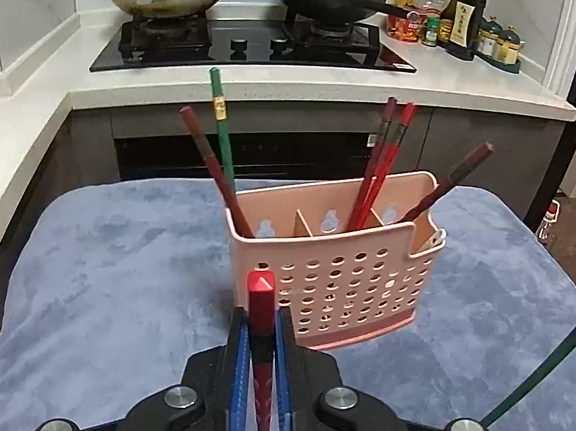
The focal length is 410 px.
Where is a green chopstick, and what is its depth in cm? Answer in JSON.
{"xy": [214, 74], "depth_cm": 28.7}
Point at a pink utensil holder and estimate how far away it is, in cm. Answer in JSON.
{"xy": [350, 289], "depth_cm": 32.6}
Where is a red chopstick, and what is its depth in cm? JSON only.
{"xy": [188, 116], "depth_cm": 27.3}
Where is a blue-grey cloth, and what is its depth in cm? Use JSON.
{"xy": [122, 274], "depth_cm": 43.6}
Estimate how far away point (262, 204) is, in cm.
33.3
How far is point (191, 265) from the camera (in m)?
0.453
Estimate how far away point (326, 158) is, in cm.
93.0
